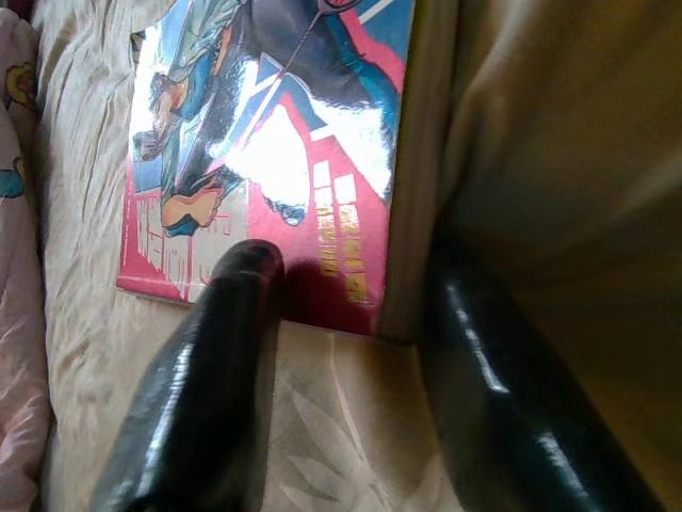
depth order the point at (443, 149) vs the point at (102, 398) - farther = point at (102, 398)
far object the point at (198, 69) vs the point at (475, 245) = point at (198, 69)
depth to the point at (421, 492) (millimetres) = 91
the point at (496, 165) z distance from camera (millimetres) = 79
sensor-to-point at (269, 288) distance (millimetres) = 78
